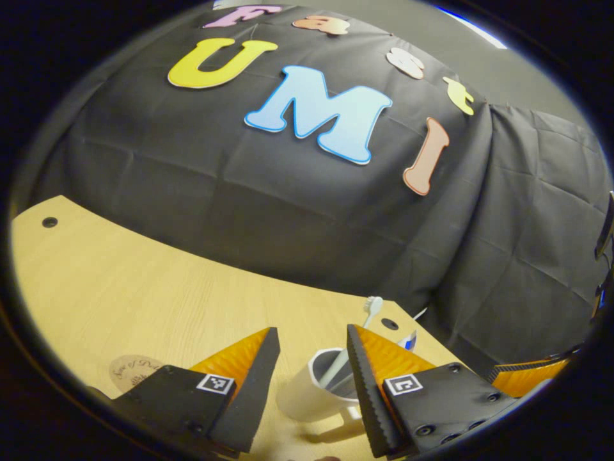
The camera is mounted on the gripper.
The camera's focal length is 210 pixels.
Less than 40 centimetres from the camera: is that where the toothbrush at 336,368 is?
Yes.

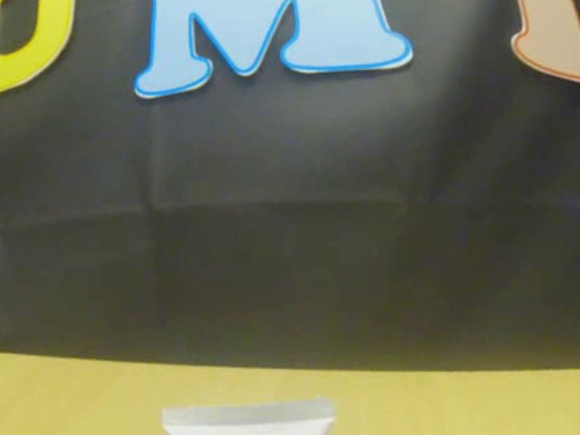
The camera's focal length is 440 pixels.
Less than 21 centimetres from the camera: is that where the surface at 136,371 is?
No.

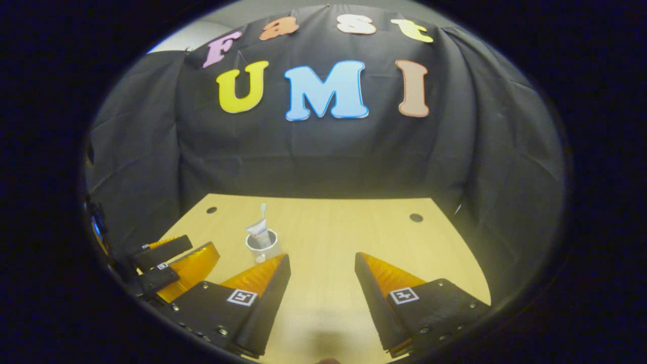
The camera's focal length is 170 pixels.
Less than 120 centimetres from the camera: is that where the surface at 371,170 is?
Yes.

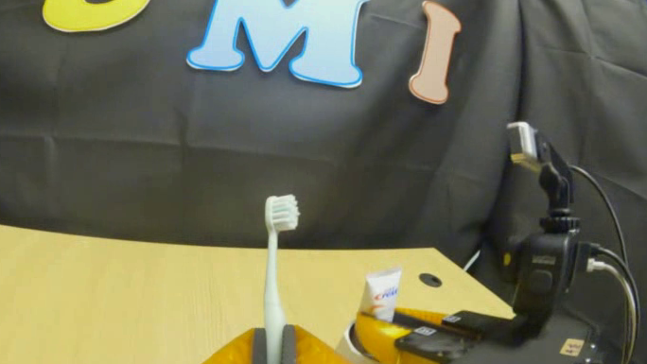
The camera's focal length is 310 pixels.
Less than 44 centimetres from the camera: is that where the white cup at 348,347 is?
Yes.

